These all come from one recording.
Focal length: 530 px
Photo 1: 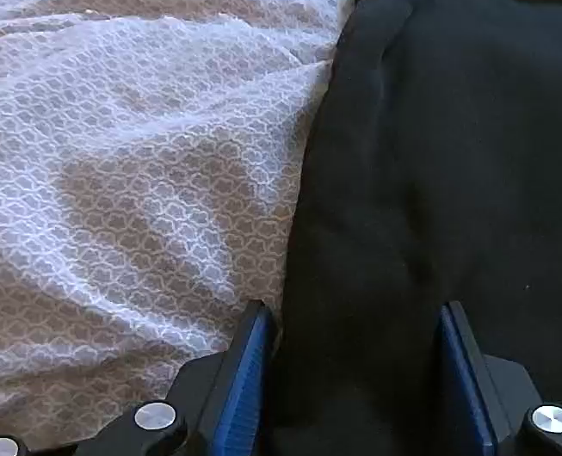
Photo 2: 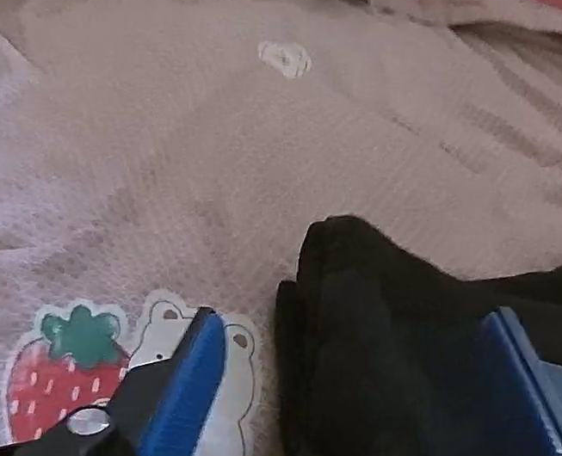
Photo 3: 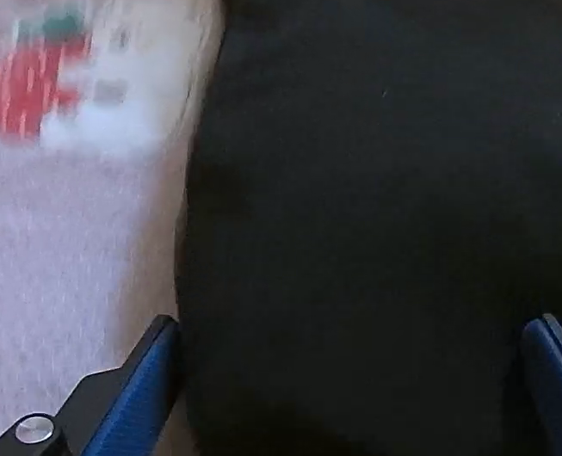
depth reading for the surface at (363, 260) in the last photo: 4.3 inches
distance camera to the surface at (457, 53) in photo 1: 6.2 inches
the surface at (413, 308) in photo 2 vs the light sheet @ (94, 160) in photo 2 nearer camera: the surface at (413, 308) in photo 2
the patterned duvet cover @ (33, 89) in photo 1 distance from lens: 5.5 inches
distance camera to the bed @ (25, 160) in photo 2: 8.7 inches
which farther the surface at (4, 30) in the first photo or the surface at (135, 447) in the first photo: the surface at (4, 30) in the first photo
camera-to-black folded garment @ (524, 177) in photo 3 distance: 4.7 inches
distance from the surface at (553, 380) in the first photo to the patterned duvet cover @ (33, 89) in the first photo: 6.4 inches
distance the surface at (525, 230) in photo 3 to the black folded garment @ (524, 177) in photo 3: 0.6 inches
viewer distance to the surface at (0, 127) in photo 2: 9.0 inches
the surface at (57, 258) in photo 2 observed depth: 7.7 inches
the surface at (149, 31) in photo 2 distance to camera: 11.7 inches
